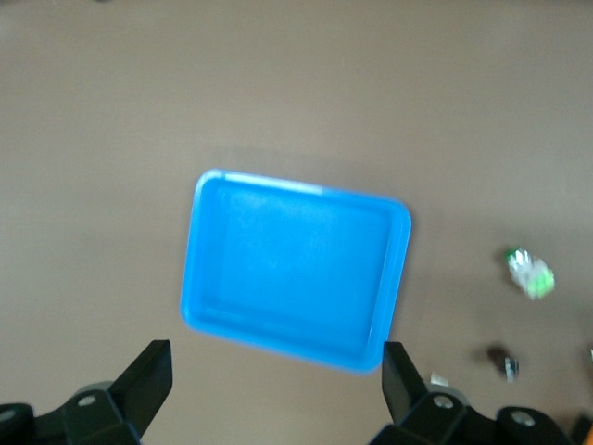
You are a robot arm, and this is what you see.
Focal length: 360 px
**Advance the TCP 84 cm along its approach direction: would it remain short of the blue tray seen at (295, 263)? Answer yes or no.**
no

**Are the gripper and the blue tray aligned to within 1 cm? Answer yes or no.**
no

